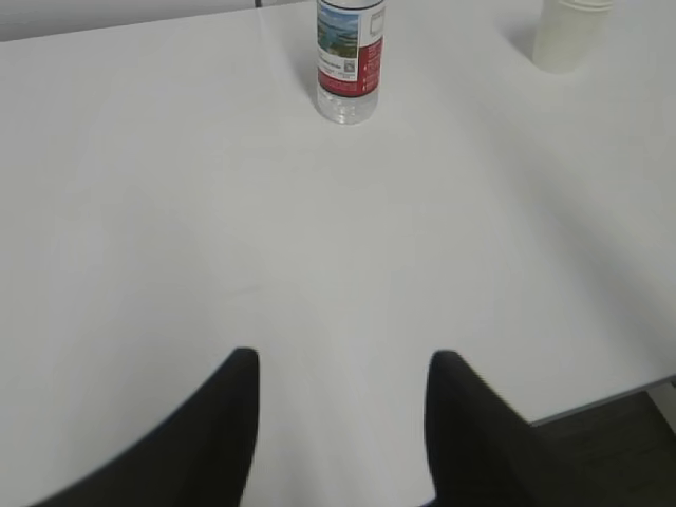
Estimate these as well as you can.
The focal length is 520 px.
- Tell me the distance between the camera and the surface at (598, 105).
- 54.0 centimeters
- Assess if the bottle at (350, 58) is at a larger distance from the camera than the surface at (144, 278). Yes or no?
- Yes
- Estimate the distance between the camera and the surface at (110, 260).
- 40.6 centimeters
